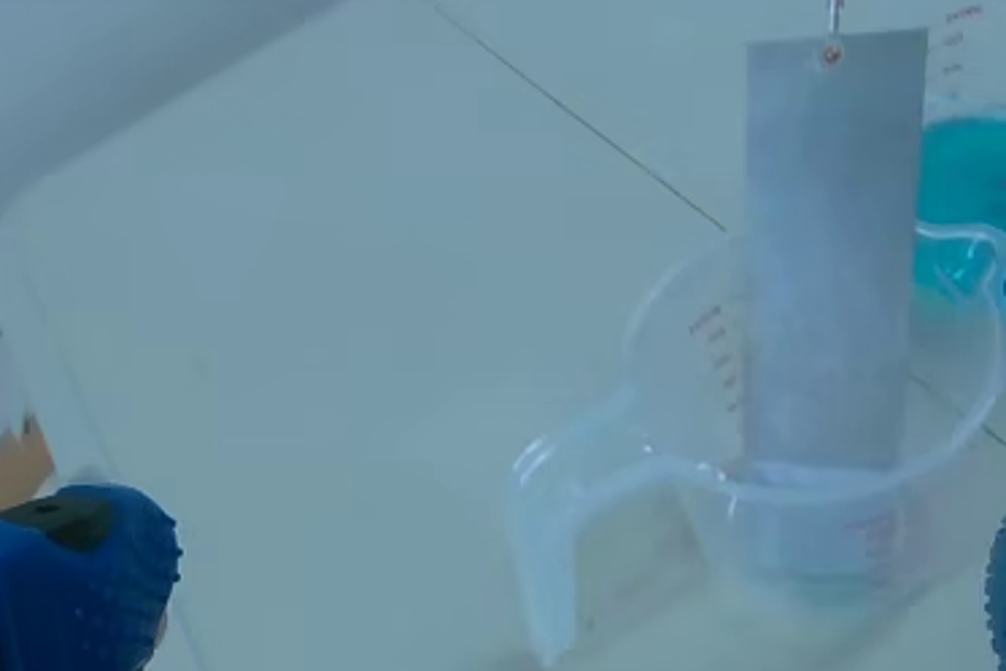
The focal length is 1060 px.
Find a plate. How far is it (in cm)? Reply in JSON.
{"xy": [834, 276], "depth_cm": 28.5}
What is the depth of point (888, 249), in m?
0.278
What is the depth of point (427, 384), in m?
0.421
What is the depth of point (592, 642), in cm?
34.0
